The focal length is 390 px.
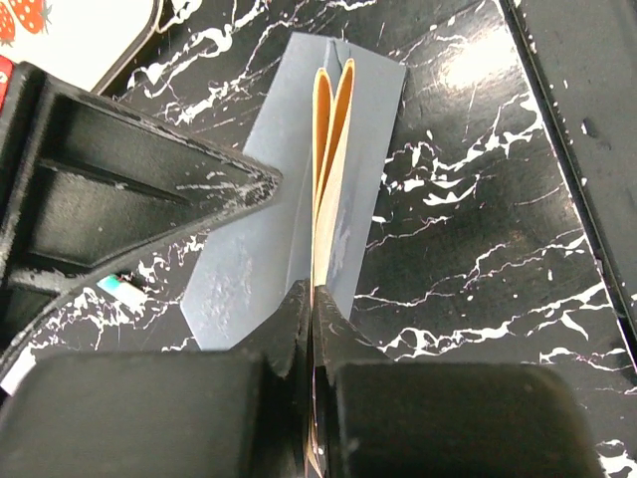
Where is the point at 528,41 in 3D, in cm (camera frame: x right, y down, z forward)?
(12.2, -11.8, 22.5)

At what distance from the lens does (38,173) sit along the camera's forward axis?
0.11m

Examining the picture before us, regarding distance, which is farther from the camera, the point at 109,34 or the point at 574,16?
the point at 109,34

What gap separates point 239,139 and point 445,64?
6.59 inches

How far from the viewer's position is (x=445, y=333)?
11.80 inches

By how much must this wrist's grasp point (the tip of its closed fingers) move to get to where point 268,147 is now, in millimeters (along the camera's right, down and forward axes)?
(-19, -57, 5)

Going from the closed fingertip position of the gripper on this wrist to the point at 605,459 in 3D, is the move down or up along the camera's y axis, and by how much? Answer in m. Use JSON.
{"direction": "down", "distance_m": 0.138}

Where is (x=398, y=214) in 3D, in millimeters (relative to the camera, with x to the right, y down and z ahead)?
(58, -21, 287)

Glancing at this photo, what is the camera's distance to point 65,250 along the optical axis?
0.421 ft

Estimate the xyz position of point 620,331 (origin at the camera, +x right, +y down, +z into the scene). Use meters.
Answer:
(0.196, 0.058, 0.251)

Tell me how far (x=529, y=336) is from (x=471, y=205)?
103 millimetres

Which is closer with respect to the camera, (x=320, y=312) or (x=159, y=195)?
(x=320, y=312)

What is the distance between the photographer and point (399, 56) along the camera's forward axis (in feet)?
0.84

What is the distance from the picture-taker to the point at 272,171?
6.02 inches

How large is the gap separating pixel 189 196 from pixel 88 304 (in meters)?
0.42

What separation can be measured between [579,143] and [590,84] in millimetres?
33

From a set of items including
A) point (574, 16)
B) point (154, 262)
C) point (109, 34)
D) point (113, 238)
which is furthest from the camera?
point (154, 262)

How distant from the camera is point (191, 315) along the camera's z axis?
0.526ft

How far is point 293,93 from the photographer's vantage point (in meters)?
0.15

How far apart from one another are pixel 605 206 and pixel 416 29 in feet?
0.53

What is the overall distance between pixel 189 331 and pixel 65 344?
0.24 meters

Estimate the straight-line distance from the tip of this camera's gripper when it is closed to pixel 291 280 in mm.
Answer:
23

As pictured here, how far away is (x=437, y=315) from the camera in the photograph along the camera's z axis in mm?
298

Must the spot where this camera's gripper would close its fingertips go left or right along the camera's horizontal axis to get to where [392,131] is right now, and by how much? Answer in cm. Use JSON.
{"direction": "right", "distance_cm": 5.3}

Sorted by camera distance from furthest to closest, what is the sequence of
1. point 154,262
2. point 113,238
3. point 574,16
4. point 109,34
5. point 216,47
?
point 154,262, point 109,34, point 216,47, point 574,16, point 113,238

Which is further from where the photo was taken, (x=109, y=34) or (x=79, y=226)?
(x=109, y=34)

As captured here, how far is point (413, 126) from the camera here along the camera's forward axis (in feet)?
0.87
